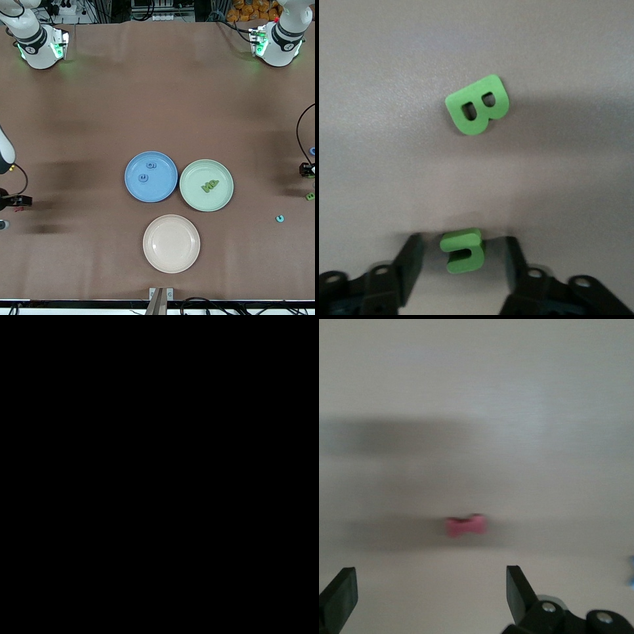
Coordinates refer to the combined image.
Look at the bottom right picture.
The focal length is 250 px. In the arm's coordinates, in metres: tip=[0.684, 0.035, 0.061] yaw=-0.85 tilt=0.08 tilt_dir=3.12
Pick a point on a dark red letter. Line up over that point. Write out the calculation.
Dark red letter: at (466, 525)
Where the gripper would land: (440, 530)
Offset right in the image: about 0.023 m
Offset up in the image: about 0.006 m
Image right, in the arm's axes = (cos(yaw), sin(yaw)) = (cos(-0.85), sin(-0.85)) = (0.660, -0.751)
Image up, in the arm's axes = (-sin(yaw), cos(yaw)) = (0.751, 0.660)
Move = offset right * image right + offset up * image up = 0.023 * (0.660, -0.751) + 0.006 * (0.751, 0.660) = (0.020, -0.013) m
Goal = tip + move = (0.684, 0.035) + (0.020, -0.013) = (0.704, 0.022) m
Length of the move = sqrt(0.020^2 + (-0.013)^2) = 0.024 m
Lined up already (within 0.02 m)? 0.024 >= 0.02, so no
